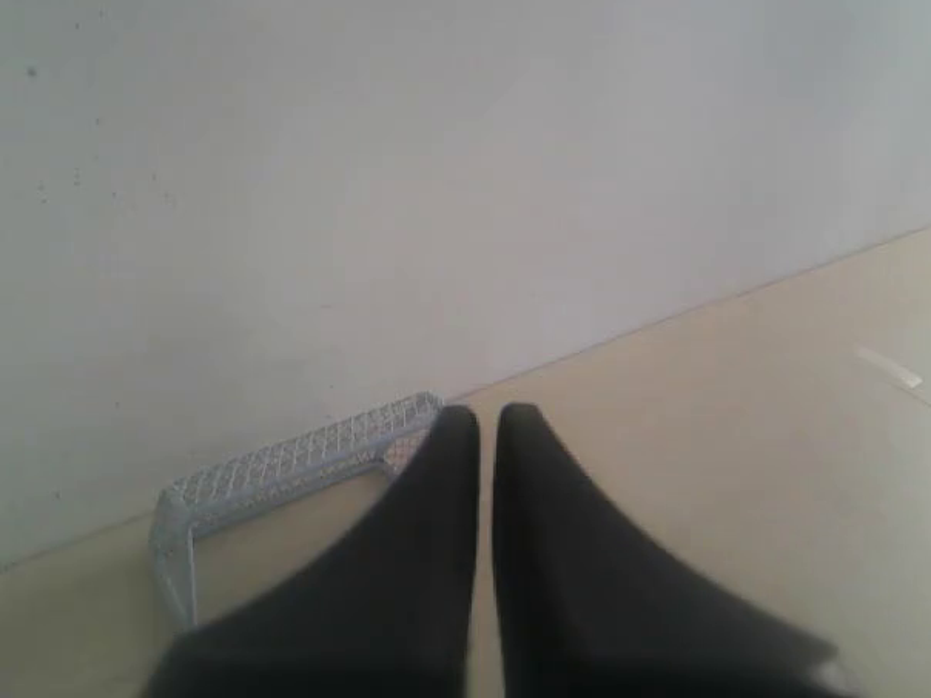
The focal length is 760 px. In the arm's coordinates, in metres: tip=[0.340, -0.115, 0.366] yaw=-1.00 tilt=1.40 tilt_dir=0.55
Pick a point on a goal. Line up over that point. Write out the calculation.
Goal: pixel (292, 464)
Going straight down, the gripper lands: below the picture
Offset right in the picture ≈ -0.104 m
Offset up in the picture ≈ 0.288 m
Picture right, in the arm's axes = (cos(yaw), sin(yaw)) = (cos(-1.00), sin(-1.00)) = (0.540, -0.841)
Picture up, in the arm's axes = (-sin(yaw), cos(yaw)) = (0.841, 0.540)
Move = offset right · picture right + offset up · picture up = -0.104 · (0.540, -0.841) + 0.288 · (0.841, 0.540) = (0.186, 0.243) m
New position = tip + move = (0.340, -0.115) + (0.186, 0.243) = (0.526, 0.128) m
Length of the move = √(0.186² + 0.243²) = 0.306 m
Lined up already (within 0.02 m)? 0.306 ≥ 0.02, so no
